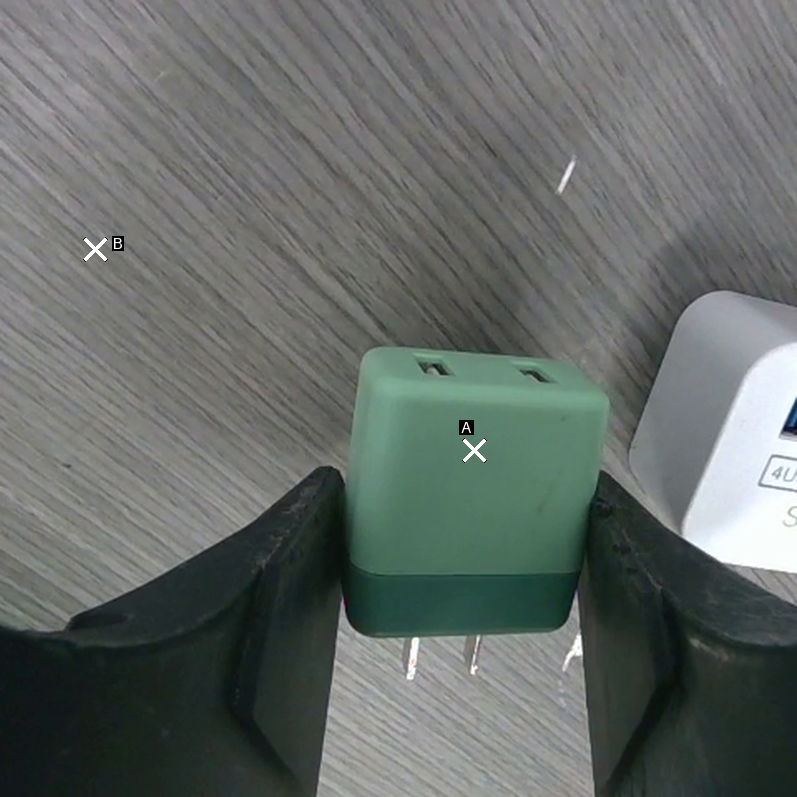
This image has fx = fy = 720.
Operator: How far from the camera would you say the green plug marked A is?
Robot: The camera is 4.5 inches from the green plug marked A.
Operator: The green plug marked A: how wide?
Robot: Probably around 1.6 inches.
